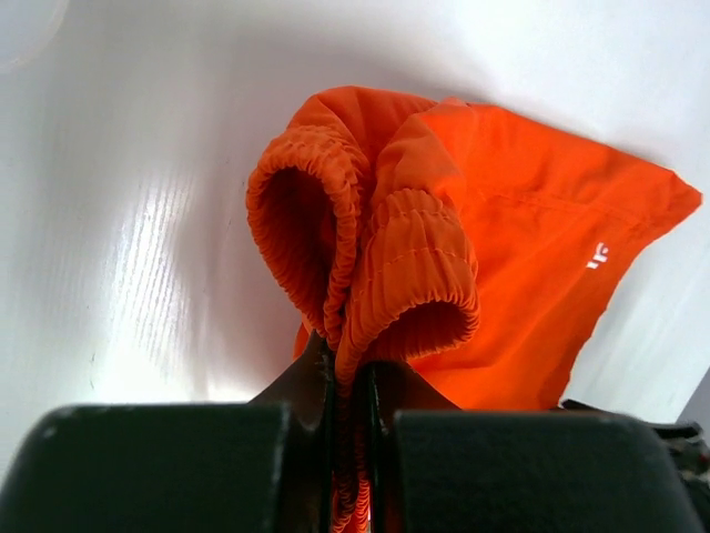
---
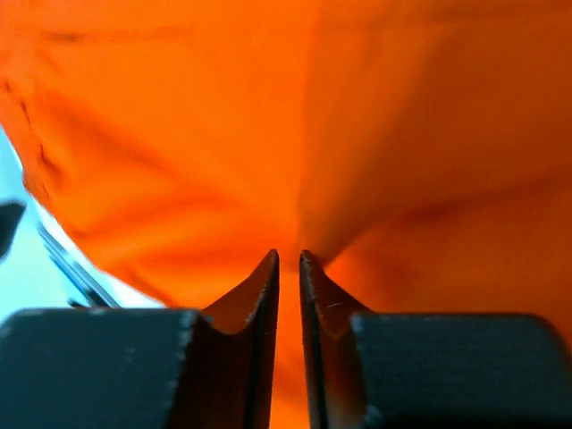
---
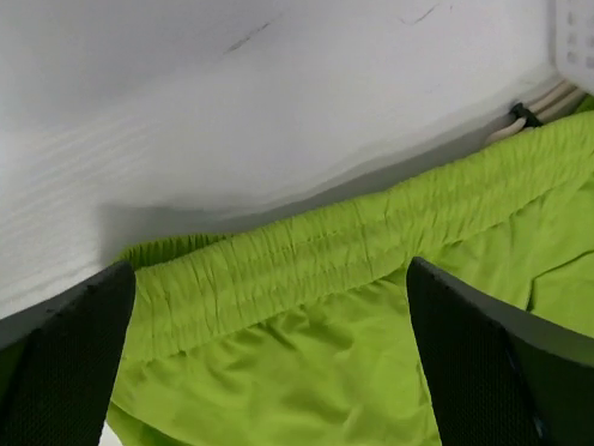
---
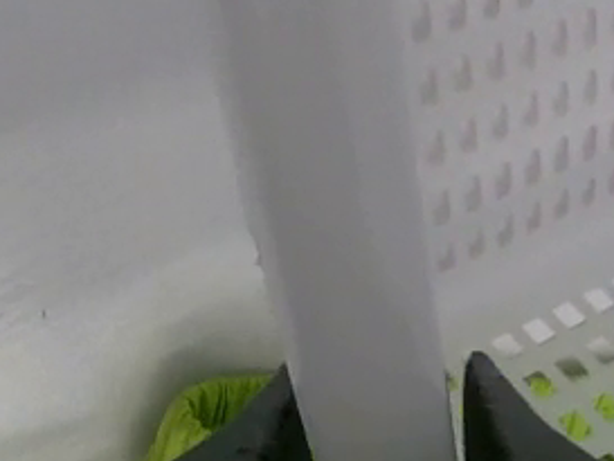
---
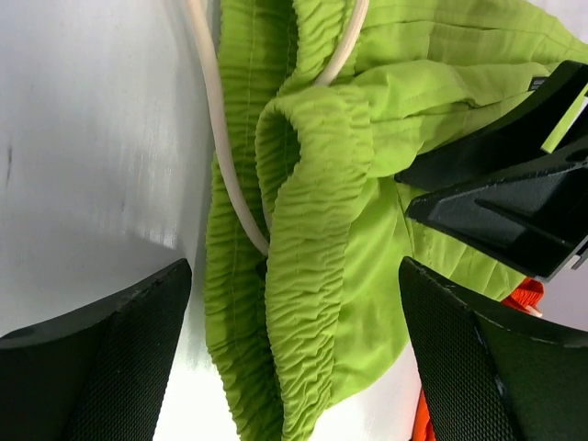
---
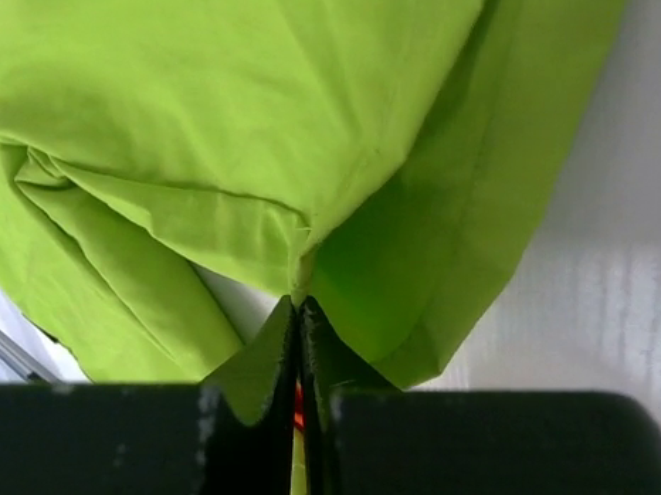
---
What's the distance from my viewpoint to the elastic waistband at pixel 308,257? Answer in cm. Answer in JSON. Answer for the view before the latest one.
{"result_cm": 12.4}
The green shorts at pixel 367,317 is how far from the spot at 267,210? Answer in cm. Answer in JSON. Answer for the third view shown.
{"result_cm": 7.7}
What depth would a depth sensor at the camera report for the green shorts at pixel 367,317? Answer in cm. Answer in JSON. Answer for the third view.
{"result_cm": 25.0}
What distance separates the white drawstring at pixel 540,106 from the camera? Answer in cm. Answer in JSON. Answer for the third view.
{"result_cm": 28.4}
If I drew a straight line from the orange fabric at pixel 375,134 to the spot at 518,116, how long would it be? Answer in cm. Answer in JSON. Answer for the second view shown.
{"result_cm": 4.4}
